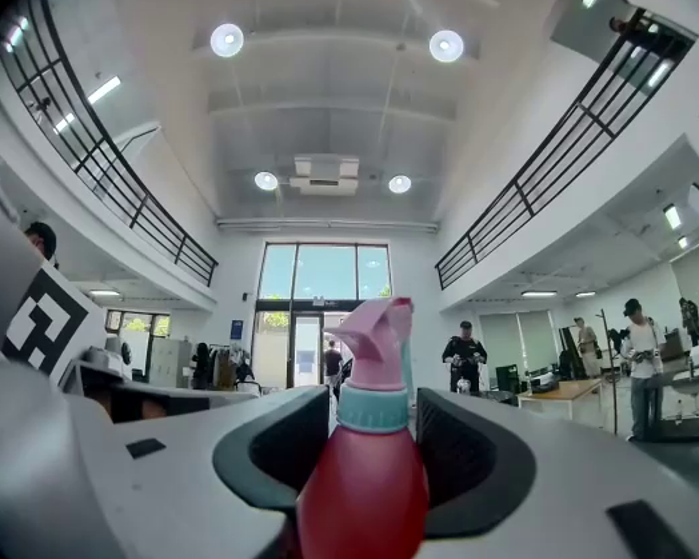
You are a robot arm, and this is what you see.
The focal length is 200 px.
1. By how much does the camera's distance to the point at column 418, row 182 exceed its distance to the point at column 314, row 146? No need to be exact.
0.6 meters
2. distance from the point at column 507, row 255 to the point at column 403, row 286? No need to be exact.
2.2 meters
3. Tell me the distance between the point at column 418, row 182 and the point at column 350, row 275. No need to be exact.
2.6 meters
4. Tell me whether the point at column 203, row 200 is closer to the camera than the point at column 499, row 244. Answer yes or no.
no
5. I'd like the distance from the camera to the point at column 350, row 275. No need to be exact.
4.2 meters
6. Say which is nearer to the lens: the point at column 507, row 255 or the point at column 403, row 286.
the point at column 507, row 255
